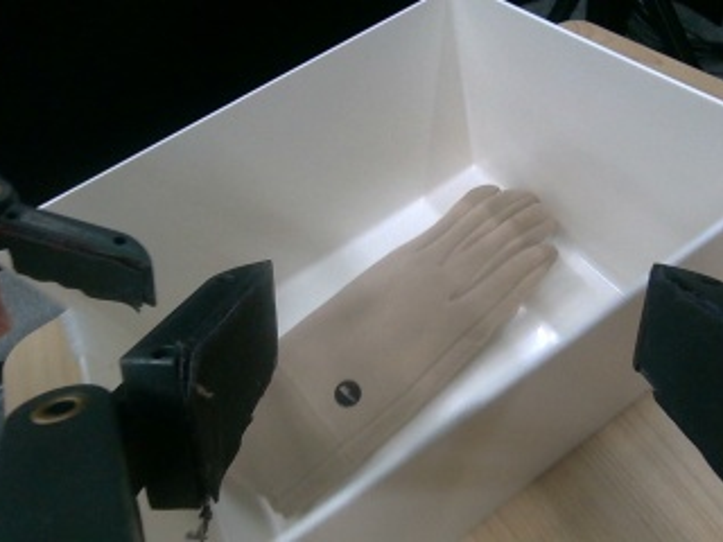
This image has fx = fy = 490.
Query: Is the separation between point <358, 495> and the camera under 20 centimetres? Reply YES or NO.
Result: YES
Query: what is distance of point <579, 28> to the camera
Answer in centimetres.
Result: 46.3 centimetres.
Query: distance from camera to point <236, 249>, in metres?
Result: Approximately 0.331 metres.
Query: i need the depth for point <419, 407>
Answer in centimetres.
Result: Looks like 27.7 centimetres.
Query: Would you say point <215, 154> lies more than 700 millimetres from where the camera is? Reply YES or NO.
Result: NO
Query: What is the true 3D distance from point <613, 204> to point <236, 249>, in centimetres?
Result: It comes to 23.2 centimetres.
